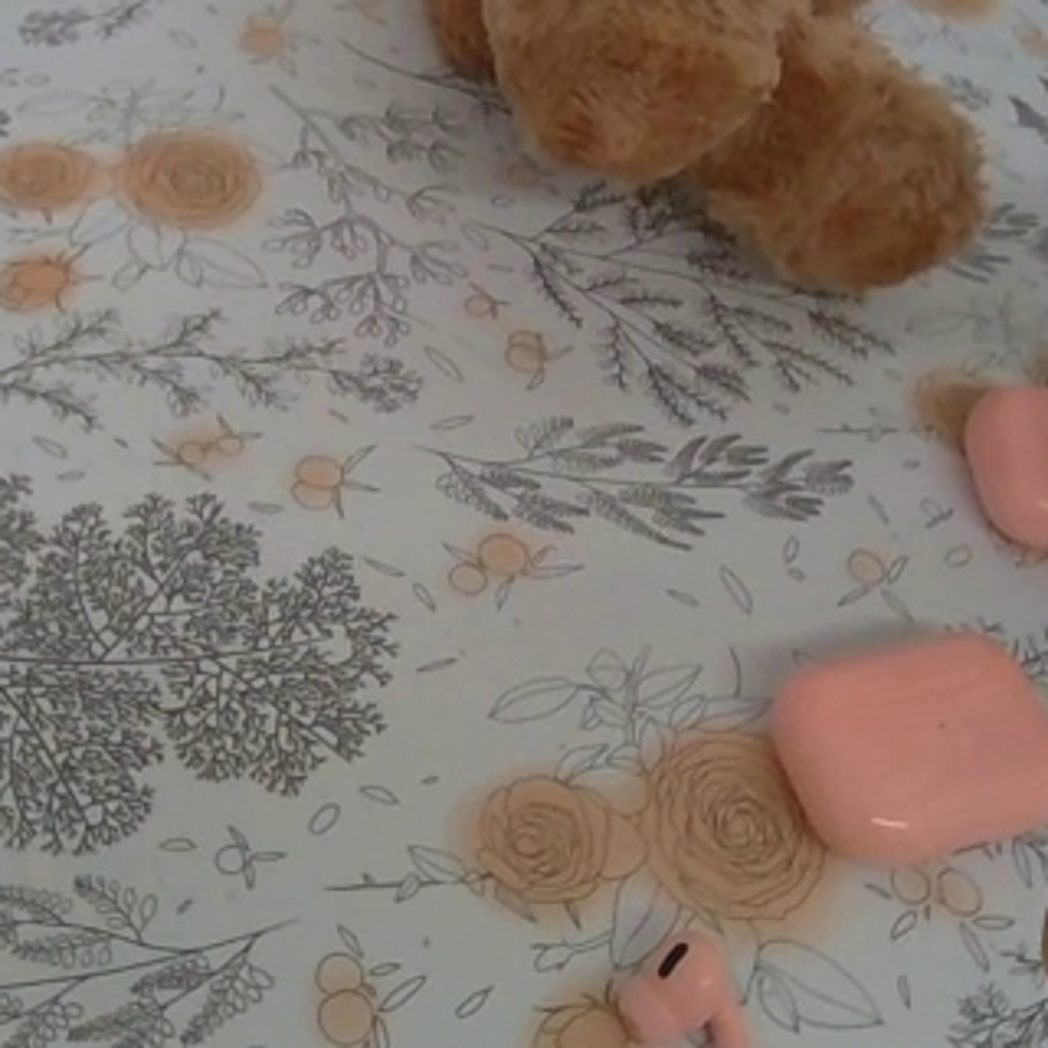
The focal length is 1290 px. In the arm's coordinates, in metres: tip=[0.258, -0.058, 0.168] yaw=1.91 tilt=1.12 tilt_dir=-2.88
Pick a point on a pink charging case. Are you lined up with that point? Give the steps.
Pink charging case: pixel (925, 754)
Going straight down, the gripper lands: below the picture
Error right in the picture ≈ 0.124 m
Error up in the picture ≈ 0.078 m
Picture right, in the arm's axes = (cos(yaw), sin(yaw)) = (cos(1.91), sin(1.91)) = (-0.333, 0.943)
Picture up, in the arm's axes = (-sin(yaw), cos(yaw)) = (-0.943, -0.333)
Move = error right × picture right + error up × picture up = 0.124 × (-0.333, 0.943) + 0.078 × (-0.943, -0.333) = (-0.115, 0.091) m
New position = tip + move = (0.258, -0.058) + (-0.115, 0.091) = (0.143, 0.033) m
Distance to move = √((-0.115)² + 0.091²) = 0.147 m
Lined up (within 0.02 m)? 0.147 ≥ 0.02, so no
